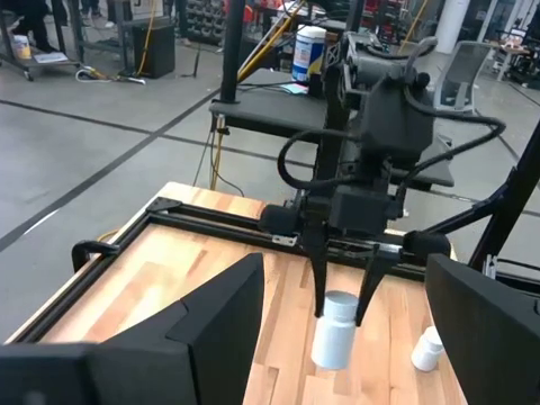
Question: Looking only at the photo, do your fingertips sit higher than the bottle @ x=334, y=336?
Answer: yes

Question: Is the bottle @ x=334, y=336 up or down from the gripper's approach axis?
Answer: down

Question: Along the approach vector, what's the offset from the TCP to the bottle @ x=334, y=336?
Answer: ~19.3 centimetres

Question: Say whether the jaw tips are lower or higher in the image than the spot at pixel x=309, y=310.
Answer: higher

